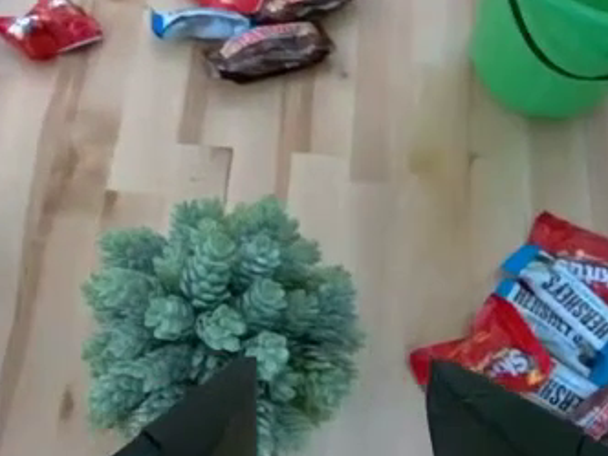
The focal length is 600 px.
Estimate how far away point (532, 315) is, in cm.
39.0
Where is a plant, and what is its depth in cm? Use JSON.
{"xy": [209, 293], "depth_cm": 26.5}
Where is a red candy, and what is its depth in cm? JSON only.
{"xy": [605, 262], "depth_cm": 41.0}
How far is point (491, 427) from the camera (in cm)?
7.8
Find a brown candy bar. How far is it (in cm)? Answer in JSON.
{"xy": [268, 52], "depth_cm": 45.0}
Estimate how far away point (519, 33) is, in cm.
37.0
